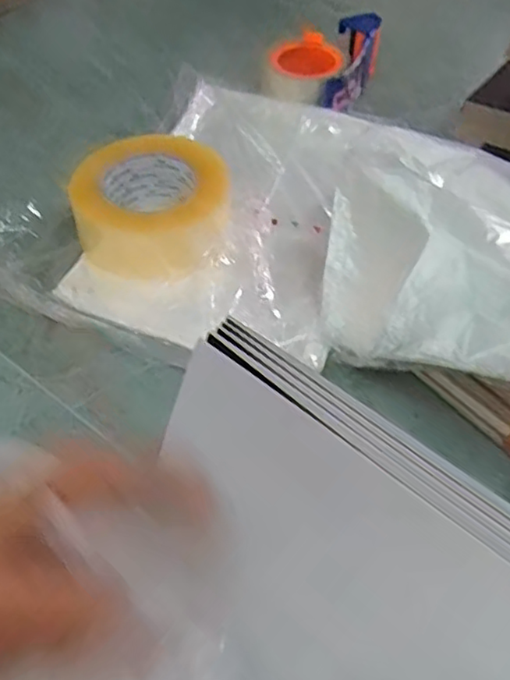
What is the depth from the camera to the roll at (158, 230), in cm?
51.3
